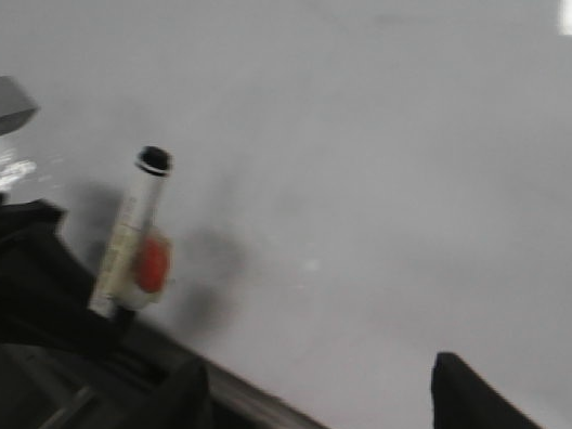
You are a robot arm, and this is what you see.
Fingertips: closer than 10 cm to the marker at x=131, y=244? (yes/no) no
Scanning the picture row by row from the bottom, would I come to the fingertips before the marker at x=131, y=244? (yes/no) yes
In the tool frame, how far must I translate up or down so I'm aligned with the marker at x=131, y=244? 2.1 cm down
